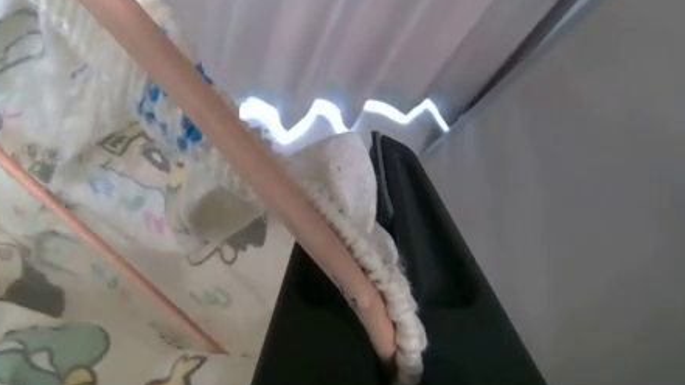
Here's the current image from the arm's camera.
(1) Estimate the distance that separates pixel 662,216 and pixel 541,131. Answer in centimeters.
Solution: 31.5
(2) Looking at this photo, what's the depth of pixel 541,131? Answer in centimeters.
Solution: 119.4
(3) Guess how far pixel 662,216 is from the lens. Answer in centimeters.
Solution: 100.0
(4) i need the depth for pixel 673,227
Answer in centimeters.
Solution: 98.8
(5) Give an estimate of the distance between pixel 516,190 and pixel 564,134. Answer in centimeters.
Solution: 18.6
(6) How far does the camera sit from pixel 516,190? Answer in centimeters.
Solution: 126.5
